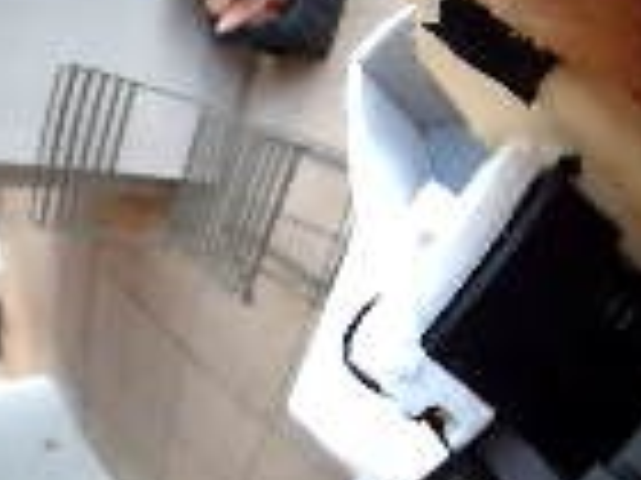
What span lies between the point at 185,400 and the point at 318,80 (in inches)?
68.48

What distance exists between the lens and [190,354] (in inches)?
66.31

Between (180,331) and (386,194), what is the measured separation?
5.884 feet

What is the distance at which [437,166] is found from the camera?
29.6 cm

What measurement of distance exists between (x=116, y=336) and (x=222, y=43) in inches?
80.22

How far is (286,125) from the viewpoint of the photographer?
1.346 m

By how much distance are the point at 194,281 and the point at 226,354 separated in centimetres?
40.2

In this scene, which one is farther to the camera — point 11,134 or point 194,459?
point 194,459

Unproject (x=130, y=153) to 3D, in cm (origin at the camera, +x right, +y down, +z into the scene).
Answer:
(-68.2, -32.5, 112.1)

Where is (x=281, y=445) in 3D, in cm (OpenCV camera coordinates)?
(-14.6, 90.2, 136.7)

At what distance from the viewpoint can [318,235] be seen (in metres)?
1.273

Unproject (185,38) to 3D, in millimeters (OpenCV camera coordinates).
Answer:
(-481, -765, 1121)

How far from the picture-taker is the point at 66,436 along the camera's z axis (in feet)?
8.592

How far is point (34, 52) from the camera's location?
71.8 centimetres

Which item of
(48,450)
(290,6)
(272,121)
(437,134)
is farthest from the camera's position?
(48,450)

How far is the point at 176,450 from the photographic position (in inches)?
70.60

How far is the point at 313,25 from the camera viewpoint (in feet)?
3.626

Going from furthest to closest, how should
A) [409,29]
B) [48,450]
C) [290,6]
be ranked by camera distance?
[48,450] > [290,6] > [409,29]

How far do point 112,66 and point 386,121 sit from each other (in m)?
1.137

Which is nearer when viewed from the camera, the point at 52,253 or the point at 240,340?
the point at 240,340

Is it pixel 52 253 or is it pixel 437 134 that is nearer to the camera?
pixel 437 134

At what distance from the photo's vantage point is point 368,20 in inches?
45.05

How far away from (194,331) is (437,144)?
1.645 m
